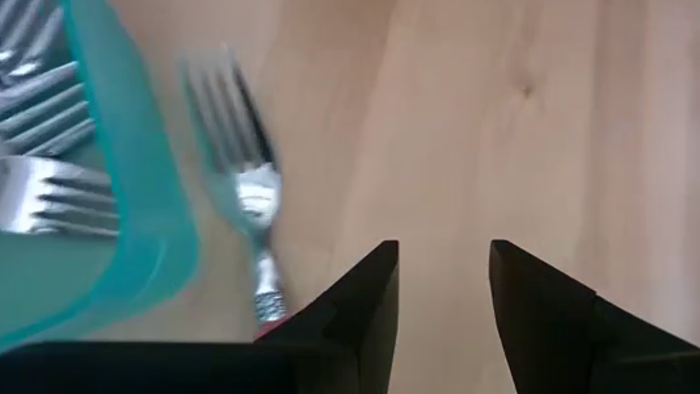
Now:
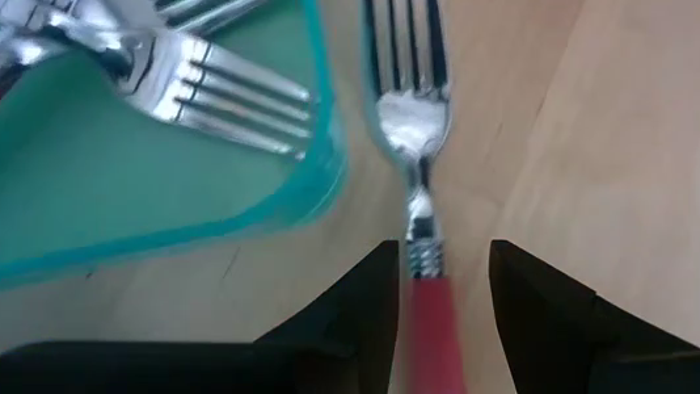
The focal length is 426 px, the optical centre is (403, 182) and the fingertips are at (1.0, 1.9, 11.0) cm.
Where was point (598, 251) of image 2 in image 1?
[411, 272]
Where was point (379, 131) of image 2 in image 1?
[225, 207]
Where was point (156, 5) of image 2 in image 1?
[3, 138]
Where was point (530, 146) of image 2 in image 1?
[349, 199]
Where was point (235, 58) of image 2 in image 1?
[82, 169]
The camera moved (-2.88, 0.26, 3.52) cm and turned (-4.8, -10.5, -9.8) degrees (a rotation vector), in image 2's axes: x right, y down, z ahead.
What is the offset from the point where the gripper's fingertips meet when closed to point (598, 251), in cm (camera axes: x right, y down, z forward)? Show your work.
In image 1: (411, 272)
Lens distortion: small
With the camera's turn undone = (411, 272) rotated by (4.8, 10.5, 9.8) degrees = (477, 243)
Shift in x = 477 - 598 = -121 px
Pixels from centre = 477 - 403 = 74 px
Depth = (focal length * move right - pixels from centre * move ahead) / shift = (426 * (-2.88) - 74 * 3.52) / (-121) = (-1226.88 - 260.48) / (-121) = -1487.36 / (-121) = 12.3 cm
Right of the camera = (x - centre x) * depth / focal length = (598 - 403) * 12.3 / 426 = 5.6 cm
Down from the camera = (y - centre y) * depth / focal length = (251 - 182) * 12.3 / 426 = 2.0 cm
Offset = (right, down, depth) - fingertips = (5.6, 2.0, 12.3) - (1.0, 1.9, 11.0) = (4.6, 0.1, 1.3) cm
Would closing now pinch that exact spot? maybe
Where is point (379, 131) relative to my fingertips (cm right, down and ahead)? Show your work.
In image 1: (225, 207)
Lens distortion: small
With the camera's turn undone = (225, 207) rotated by (4.8, 10.5, 9.8) degrees = (312, 148)
Shift in x = 312 - 379 = -67 px
Pixels from centre = 312 - 403 = -91 px
Depth = (focal length * move right - pixels from centre * move ahead) / shift = (426 * (-2.88) - (-91) * 3.52) / (-67) = (-1226.88 - (-320.32)) / (-67) = -906.56 / (-67) = 13.5 cm
Right of the camera = (x - centre x) * depth / focal length = (379 - 403) * 13.5 / 426 = -0.8 cm
Down from the camera = (y - centre y) * depth / focal length = (131 - 182) * 13.5 / 426 = -1.6 cm
Offset = (right, down, depth) - fingertips = (-0.8, -1.6, 13.5) - (1.0, 1.9, 11.0) = (-1.8, -3.5, 2.5) cm
Would closing now pinch that exact spot? no
